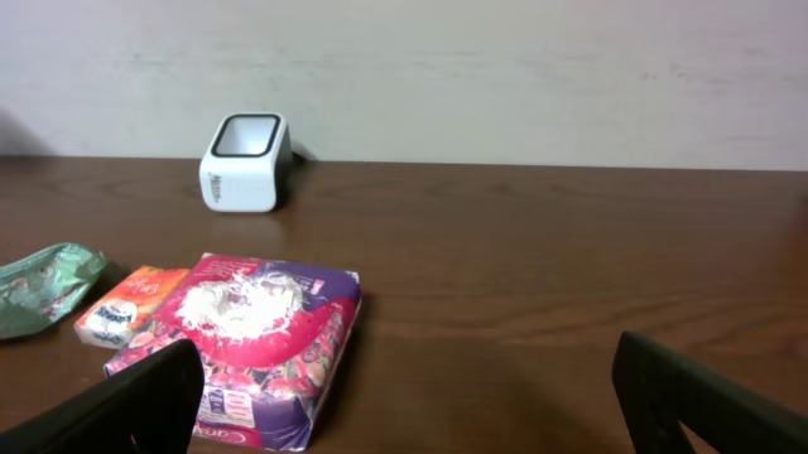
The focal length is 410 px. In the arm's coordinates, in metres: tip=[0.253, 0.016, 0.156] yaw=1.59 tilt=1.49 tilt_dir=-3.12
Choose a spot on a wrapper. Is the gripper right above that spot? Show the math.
Wrapper: at (265, 313)
Going straight down, the gripper lands: below the image
Gap right in the image ≈ -0.087 m
Gap up in the image ≈ 0.130 m
Image right, in the arm's axes = (cos(yaw), sin(yaw)) = (cos(1.59), sin(1.59)) = (-0.019, 1.000)
Image up, in the arm's axes = (-sin(yaw), cos(yaw)) = (-1.000, -0.019)
Move = gap right * image right + gap up * image up = -0.087 * (-0.019, 1.000) + 0.130 * (-1.000, -0.019) = (-0.128, -0.089) m
New position = tip + move = (0.253, 0.016) + (-0.128, -0.089) = (0.125, -0.073) m
Distance to move = sqrt((-0.128)^2 + (-0.089)^2) = 0.156 m
Lined up (within 0.02 m)? 0.156 >= 0.02, so no
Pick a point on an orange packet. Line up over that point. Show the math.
Orange packet: at (107, 325)
Going straight down, the gripper lands: below the image
Gap right in the image ≈ -0.216 m
Gap up in the image ≈ 0.154 m
Image right, in the arm's axes = (cos(yaw), sin(yaw)) = (cos(1.59), sin(1.59)) = (-0.019, 1.000)
Image up, in the arm's axes = (-sin(yaw), cos(yaw)) = (-1.000, -0.019)
Move = gap right * image right + gap up * image up = -0.216 * (-0.019, 1.000) + 0.154 * (-1.000, -0.019) = (-0.150, -0.219) m
New position = tip + move = (0.253, 0.016) + (-0.150, -0.219) = (0.103, -0.203) m
Distance to move = sqrt((-0.150)^2 + (-0.219)^2) = 0.265 m
Lined up to begin with (within 0.02 m)? 0.265 >= 0.02, so no
